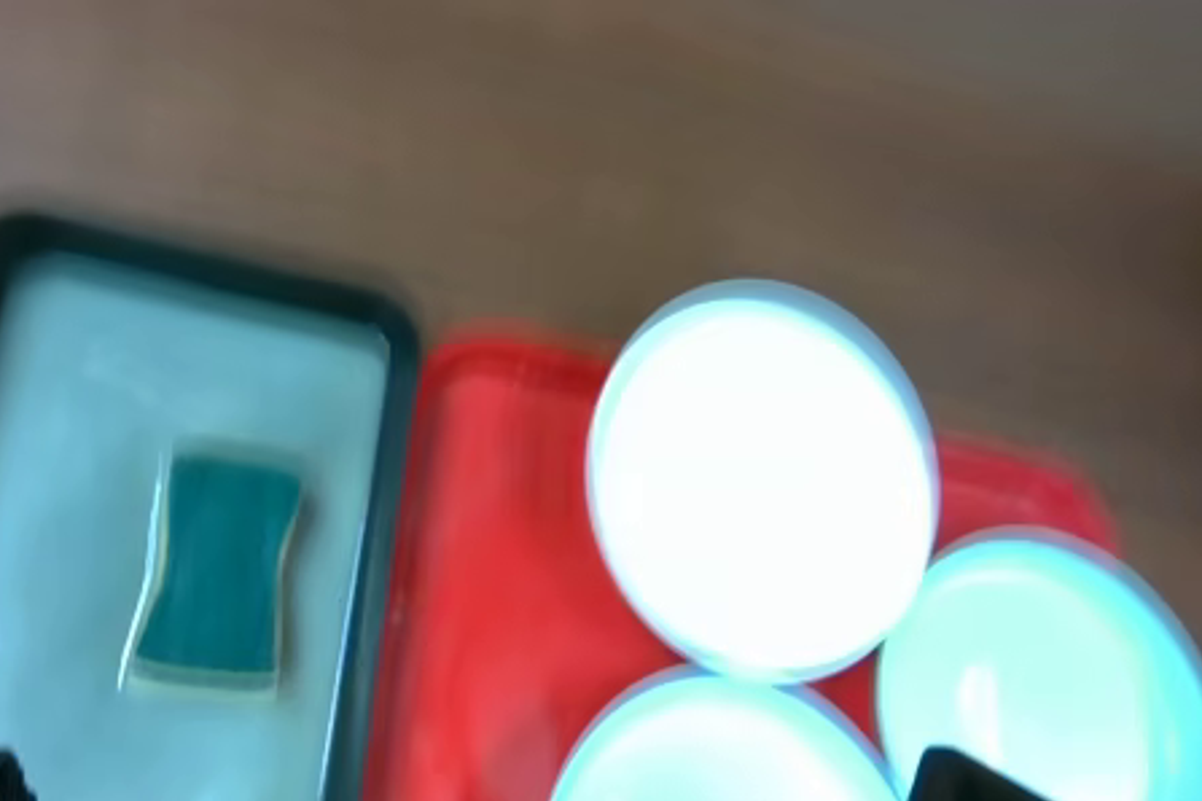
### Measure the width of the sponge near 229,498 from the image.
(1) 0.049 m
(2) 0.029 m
(1)

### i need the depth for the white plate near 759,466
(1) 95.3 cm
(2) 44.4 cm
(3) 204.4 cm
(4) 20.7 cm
(2)

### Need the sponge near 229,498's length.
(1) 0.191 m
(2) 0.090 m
(2)

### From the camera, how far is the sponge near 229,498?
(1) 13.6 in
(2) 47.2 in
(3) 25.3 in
(1)

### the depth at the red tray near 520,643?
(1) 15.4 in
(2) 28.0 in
(1)

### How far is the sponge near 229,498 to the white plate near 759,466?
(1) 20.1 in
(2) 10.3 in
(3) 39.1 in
(2)

